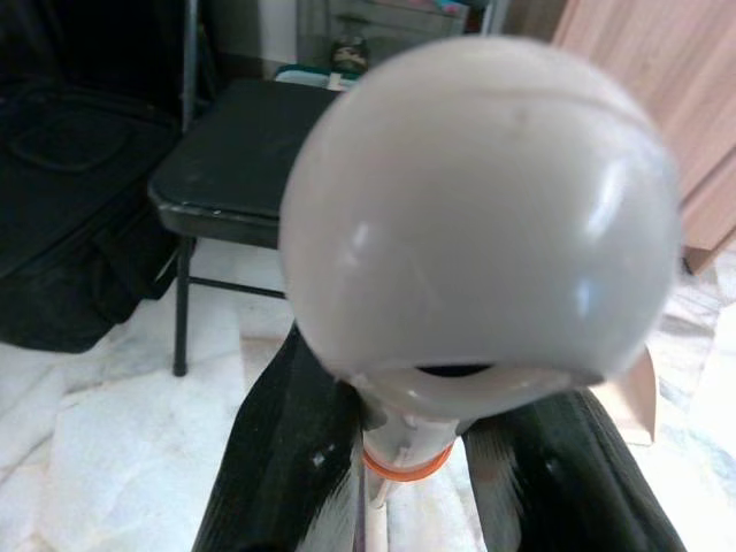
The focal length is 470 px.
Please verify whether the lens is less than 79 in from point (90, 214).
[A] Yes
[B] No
A
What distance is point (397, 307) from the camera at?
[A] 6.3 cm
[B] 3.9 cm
A
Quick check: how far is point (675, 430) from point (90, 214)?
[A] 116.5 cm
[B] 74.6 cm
A
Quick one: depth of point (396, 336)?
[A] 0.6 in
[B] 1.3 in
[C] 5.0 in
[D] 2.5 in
D
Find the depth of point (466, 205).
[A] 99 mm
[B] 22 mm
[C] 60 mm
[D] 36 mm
C
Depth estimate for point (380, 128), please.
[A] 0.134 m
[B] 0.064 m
B
